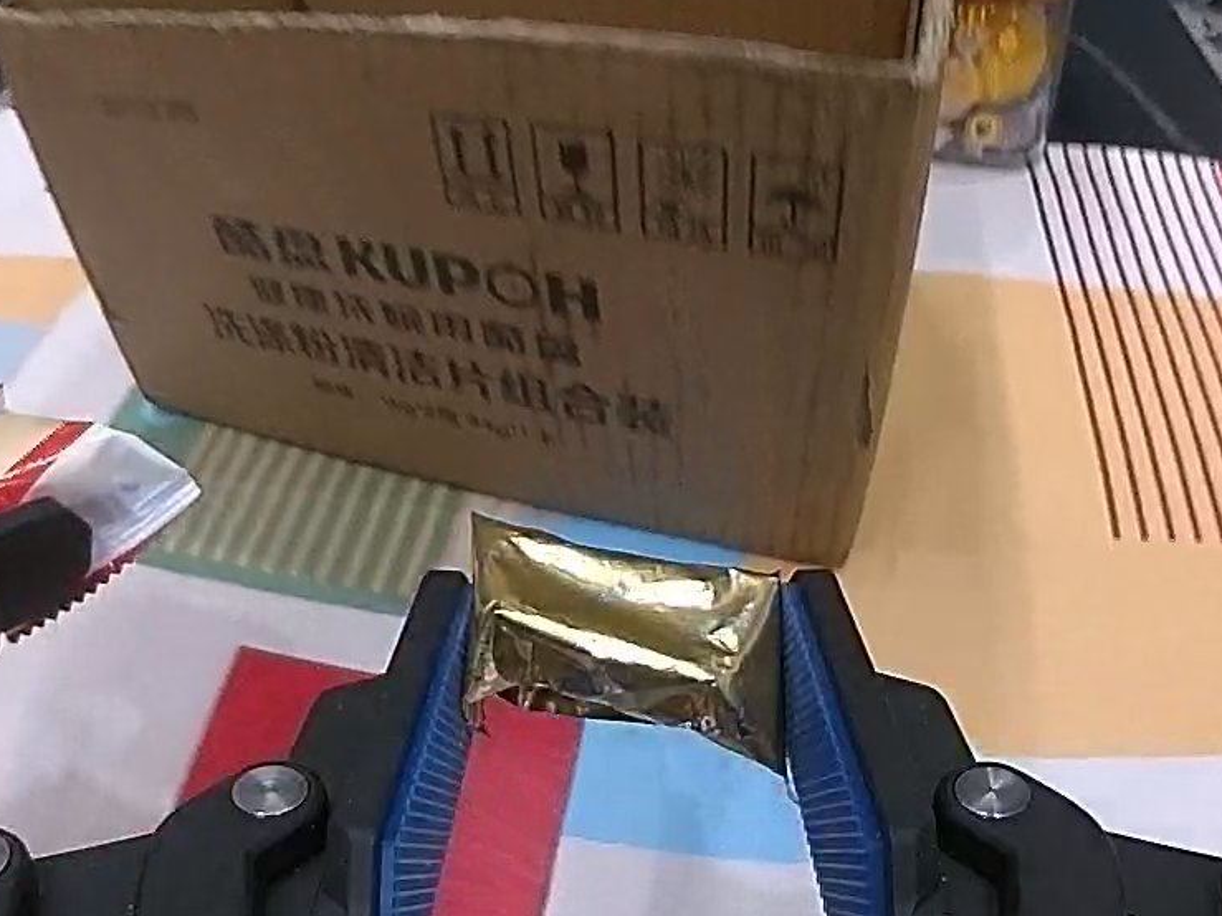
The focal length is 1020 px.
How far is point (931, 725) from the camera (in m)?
0.08
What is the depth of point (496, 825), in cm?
21.6
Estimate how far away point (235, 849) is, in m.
0.06
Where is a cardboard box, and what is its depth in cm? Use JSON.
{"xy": [515, 166], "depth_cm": 19.9}
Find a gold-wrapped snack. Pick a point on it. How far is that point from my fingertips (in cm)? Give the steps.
Where the fingertips would meet: at (634, 605), depth ~ 12.9 cm
Gold-wrapped snack: at (579, 629), depth ~ 10.7 cm
Ahead = object depth - fingertip depth = 10.7 - 12.9 = -2.2 cm
Right of the fingertips ~ -0.6 cm
Down from the fingertips ~ -0.3 cm
Distance = sqrt(ahead**2 + right**2 + down**2) = sqrt((-2.2)**2 + (-0.6)**2 + (-0.3)**2) = 2.3 cm
